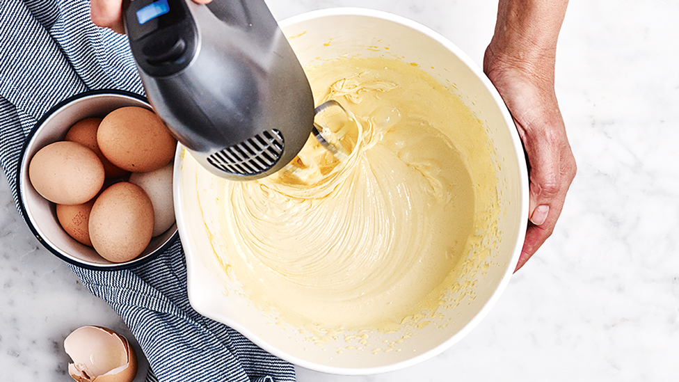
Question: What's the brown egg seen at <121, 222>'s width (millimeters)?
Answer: I'd estimate 44mm.

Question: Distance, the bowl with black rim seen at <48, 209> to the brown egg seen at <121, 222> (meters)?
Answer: It's about 0.071m.

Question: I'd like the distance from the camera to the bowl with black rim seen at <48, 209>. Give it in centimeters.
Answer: It's 51.0cm away.

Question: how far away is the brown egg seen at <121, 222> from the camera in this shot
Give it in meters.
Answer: The depth is 0.478m.

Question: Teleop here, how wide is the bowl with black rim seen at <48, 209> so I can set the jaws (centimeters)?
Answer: Roughly 12.1cm.

